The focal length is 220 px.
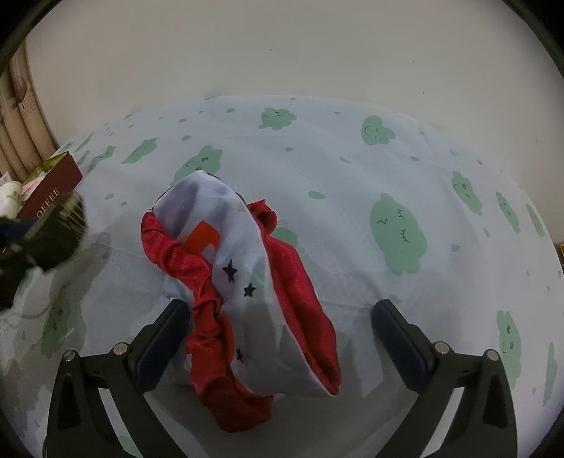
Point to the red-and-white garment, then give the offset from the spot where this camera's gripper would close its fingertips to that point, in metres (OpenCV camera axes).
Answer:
(240,292), offset (-0.017, -0.016, -0.048)

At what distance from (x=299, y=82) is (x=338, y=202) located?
22.9cm

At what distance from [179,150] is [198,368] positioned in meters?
0.22

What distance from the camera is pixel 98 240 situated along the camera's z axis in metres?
0.14

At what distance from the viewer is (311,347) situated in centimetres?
7.7

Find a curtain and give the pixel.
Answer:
[18,116]

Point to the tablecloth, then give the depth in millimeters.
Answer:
(353, 169), 180 millimeters

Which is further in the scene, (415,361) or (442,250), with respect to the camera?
(442,250)

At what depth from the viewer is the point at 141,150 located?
0.743 feet

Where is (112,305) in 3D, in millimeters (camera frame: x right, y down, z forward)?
(-113, 44, 109)

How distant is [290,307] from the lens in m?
0.08

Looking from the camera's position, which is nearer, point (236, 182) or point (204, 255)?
point (204, 255)

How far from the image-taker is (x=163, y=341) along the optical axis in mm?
76

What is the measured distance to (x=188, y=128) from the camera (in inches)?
9.69

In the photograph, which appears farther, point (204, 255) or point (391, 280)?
point (391, 280)

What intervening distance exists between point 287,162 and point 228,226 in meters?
0.12

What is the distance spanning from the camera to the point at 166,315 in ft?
0.28

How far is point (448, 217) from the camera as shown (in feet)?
0.49

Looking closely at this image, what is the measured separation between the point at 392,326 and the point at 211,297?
0.08 m

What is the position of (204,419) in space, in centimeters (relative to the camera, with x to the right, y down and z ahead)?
(-3.8, 9.0, 7.6)
